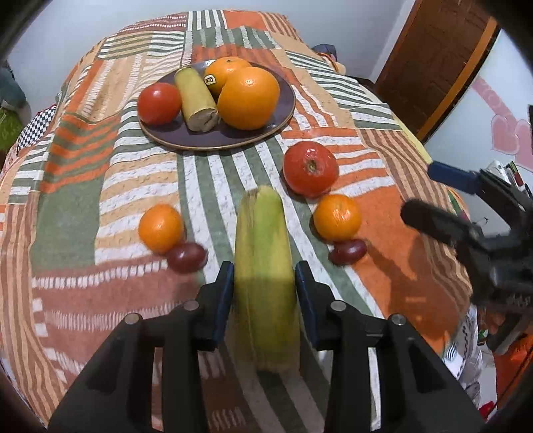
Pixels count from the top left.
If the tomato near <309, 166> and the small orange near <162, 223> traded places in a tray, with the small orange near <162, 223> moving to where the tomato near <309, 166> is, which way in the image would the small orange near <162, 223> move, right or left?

right

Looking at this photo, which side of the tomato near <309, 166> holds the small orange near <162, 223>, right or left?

left

